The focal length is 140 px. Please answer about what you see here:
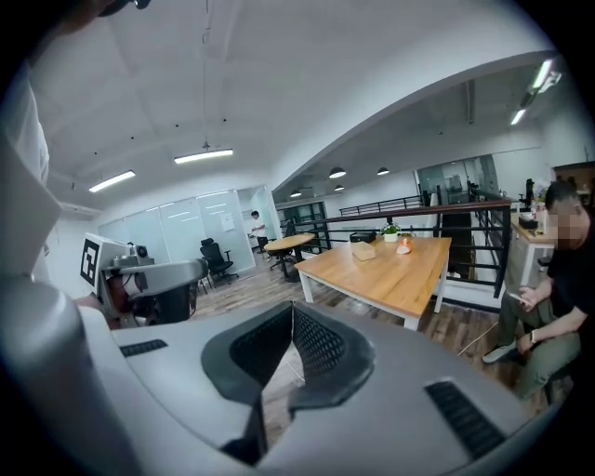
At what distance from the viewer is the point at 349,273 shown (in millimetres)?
871

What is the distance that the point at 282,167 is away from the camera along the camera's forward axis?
3513 mm

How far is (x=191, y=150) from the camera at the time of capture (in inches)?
116.88

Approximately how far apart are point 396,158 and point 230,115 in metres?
6.579

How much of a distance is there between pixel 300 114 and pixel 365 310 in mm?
3513

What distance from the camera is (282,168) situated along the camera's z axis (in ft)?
11.567

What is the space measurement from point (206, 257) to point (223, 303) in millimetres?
1510

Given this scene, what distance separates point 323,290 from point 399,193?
6784mm

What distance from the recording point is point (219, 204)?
3.694 metres

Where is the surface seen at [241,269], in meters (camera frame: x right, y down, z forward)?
(-1.568, 1.020, 3.981)

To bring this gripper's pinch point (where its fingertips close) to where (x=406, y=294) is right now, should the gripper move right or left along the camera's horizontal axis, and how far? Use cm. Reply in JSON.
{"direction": "right", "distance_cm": 51.5}

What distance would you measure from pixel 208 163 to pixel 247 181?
127.8 centimetres

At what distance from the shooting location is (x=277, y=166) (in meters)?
3.761

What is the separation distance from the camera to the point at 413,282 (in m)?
0.564

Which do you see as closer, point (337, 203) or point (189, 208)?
point (189, 208)

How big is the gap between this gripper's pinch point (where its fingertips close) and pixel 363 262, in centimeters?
101.7

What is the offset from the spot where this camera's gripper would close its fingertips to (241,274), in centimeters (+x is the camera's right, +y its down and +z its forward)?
(-144.9, 104.9, 357.2)

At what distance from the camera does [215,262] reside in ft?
11.225

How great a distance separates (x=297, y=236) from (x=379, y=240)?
1844 millimetres

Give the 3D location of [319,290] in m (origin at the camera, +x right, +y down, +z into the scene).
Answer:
(0.409, 0.899, 2.164)

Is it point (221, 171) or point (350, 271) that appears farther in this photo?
point (221, 171)

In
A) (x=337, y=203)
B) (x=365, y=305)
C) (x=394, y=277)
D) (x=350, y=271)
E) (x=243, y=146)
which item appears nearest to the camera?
(x=394, y=277)

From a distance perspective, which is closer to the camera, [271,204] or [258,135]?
[258,135]

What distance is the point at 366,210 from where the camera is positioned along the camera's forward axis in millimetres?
7694

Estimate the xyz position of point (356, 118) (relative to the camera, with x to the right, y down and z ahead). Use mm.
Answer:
(817, -1522, 1437)

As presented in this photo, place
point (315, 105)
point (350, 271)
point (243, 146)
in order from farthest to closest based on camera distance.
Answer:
1. point (243, 146)
2. point (315, 105)
3. point (350, 271)

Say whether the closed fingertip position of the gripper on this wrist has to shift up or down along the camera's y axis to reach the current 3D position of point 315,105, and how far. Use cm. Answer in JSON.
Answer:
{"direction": "up", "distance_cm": 232.6}
